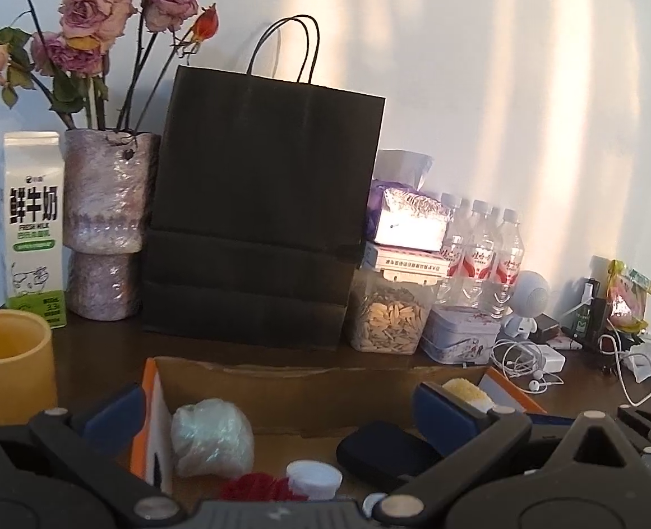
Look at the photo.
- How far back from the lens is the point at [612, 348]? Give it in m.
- 0.680m
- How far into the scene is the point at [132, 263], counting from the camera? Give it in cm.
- 49.3cm
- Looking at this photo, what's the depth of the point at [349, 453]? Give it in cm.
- 31.1cm
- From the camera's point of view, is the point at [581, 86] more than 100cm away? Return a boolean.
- false
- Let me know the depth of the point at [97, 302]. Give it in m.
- 0.474m
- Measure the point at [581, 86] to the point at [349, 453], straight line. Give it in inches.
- 30.8in
